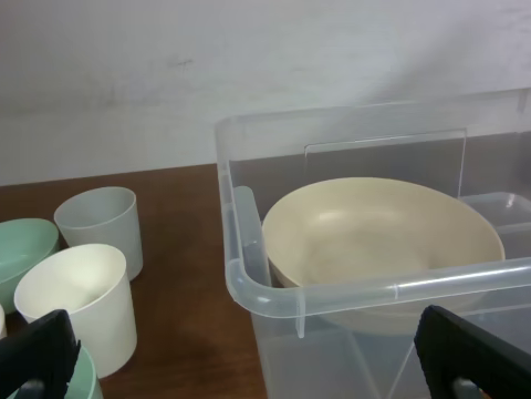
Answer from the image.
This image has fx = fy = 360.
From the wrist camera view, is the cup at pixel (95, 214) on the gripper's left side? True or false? true
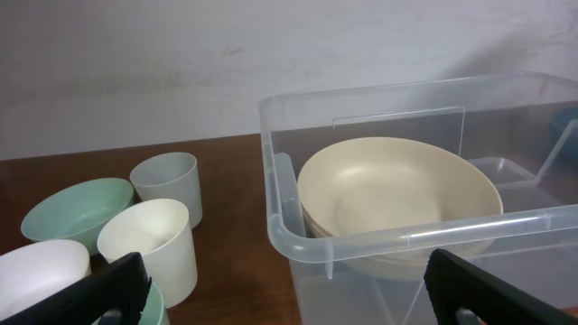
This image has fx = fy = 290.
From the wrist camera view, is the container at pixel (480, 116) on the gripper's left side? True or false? false
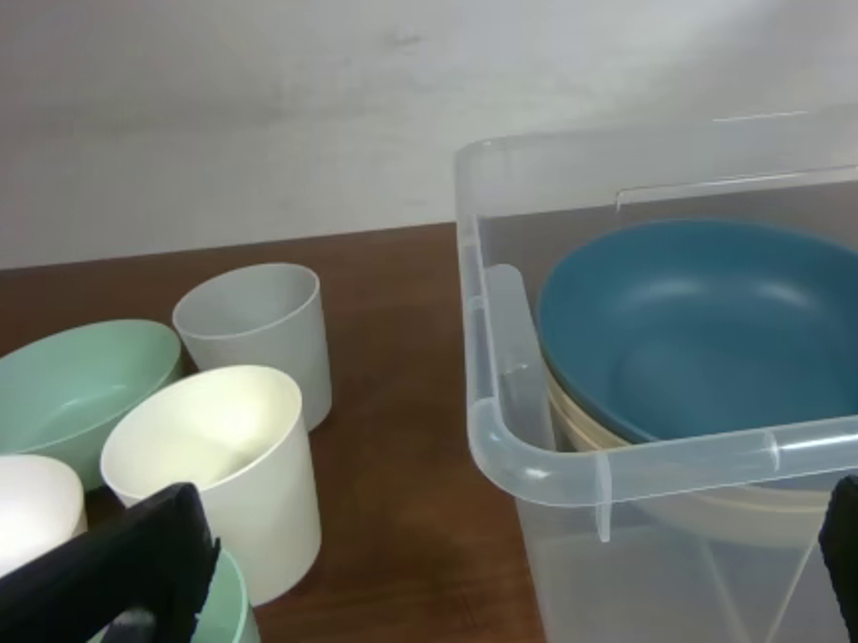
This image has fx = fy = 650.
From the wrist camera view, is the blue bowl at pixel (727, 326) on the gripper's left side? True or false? false
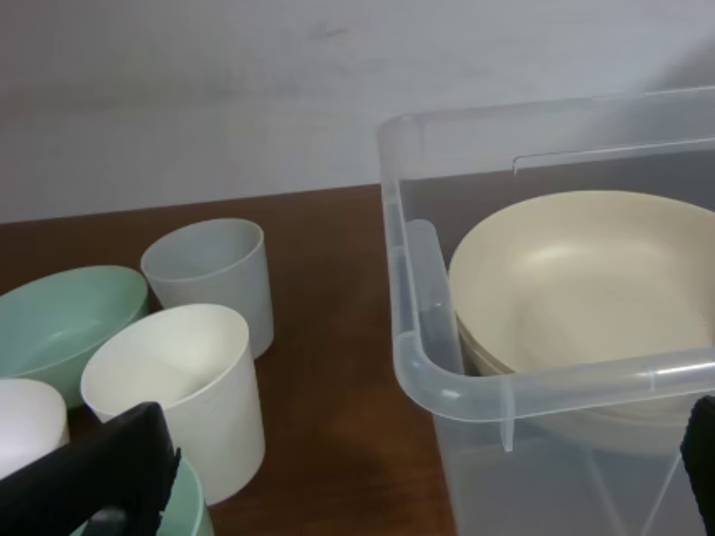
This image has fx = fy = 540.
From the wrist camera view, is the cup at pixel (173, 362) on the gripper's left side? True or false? true
